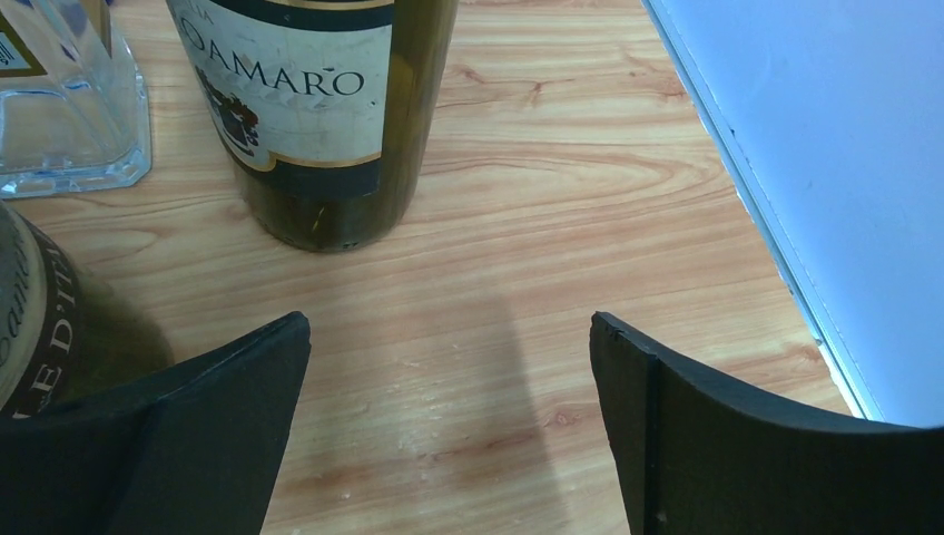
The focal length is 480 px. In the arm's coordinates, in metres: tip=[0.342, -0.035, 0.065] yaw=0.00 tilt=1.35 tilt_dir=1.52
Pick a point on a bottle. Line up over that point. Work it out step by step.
Bottle: pixel (320, 71)
Spot straight below the gripper: (426, 368)
Error right in the picture ≈ -0.040 m
Error up in the picture ≈ 0.037 m
Picture right, in the arm's axes = (cos(yaw), sin(yaw)) = (cos(0.00), sin(0.00)) = (1.000, 0.000)
Picture up, in the arm's axes = (-sin(yaw), cos(yaw)) = (0.000, 1.000)
Move = error right · picture right + error up · picture up = -0.040 · (1.000, 0.000) + 0.037 · (0.000, 1.000) = (-0.040, 0.037) m
Target = tip + move = (0.342, -0.035) + (-0.040, 0.037) = (0.302, 0.002) m
Distance to move = √((-0.040)² + 0.037²) = 0.054 m
Already lined up (within 0.02 m)? 0.054 ≥ 0.02, so no
